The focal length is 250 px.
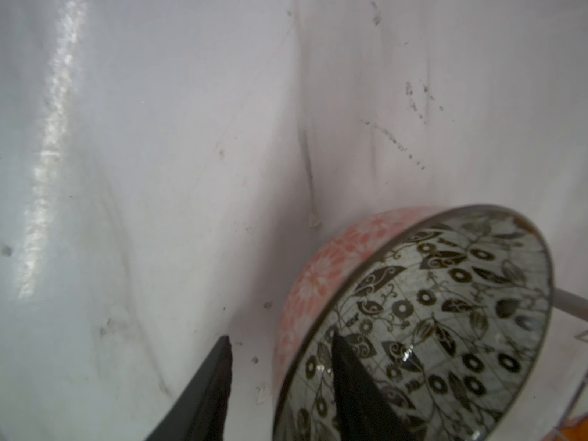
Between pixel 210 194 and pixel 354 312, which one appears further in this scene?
pixel 354 312

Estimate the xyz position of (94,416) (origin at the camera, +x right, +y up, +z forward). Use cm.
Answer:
(-8.8, -8.1, 10.8)

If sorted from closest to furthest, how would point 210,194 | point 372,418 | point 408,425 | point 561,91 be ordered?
point 372,418
point 210,194
point 408,425
point 561,91

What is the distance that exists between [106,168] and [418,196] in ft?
0.49

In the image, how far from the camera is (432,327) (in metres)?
0.14

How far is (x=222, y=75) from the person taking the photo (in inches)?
3.49

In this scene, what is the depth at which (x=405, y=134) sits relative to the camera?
0.419 feet

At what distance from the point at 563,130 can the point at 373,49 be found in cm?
16.2

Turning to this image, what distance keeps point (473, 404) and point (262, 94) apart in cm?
16.0

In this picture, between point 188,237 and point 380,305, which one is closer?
point 188,237

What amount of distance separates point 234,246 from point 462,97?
5.52 inches

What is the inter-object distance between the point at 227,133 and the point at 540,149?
8.09 inches

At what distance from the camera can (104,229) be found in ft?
0.29

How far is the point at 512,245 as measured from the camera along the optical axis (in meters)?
0.10

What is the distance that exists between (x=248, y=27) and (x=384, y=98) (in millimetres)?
68

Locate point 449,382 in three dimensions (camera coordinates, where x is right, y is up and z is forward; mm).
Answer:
(76, -74, 130)

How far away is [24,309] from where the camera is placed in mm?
86

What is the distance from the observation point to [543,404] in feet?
0.96

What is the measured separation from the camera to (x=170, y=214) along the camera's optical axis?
9.6 centimetres

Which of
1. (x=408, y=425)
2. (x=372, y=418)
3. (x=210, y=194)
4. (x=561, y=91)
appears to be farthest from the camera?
(x=561, y=91)

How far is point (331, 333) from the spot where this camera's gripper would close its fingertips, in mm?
43

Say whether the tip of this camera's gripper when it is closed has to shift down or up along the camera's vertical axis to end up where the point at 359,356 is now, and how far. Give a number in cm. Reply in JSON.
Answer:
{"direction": "down", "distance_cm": 2.2}

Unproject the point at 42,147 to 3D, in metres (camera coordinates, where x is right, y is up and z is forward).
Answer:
(-0.082, 0.022, 0.075)

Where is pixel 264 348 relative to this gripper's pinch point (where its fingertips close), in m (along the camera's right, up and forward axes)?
(-0.009, -0.017, 0.036)

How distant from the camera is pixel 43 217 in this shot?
0.263 ft

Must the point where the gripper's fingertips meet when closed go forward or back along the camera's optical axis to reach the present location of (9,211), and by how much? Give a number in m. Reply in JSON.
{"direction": "back", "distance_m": 0.020}

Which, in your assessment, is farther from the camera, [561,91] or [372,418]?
[561,91]
